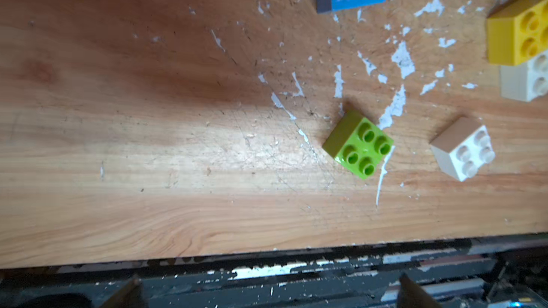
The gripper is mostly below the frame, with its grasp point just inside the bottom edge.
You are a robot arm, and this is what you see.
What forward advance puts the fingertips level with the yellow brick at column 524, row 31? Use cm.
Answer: 11.3 centimetres.
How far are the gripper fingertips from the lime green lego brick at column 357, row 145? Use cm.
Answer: 10.3 centimetres.
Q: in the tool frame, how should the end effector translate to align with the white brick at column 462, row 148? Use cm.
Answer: 14.3 centimetres to the right, 0.4 centimetres up.
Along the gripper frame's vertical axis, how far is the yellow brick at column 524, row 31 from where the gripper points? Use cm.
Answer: 7.8 centimetres up.
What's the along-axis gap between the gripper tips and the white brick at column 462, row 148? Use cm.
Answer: 10.3 centimetres.
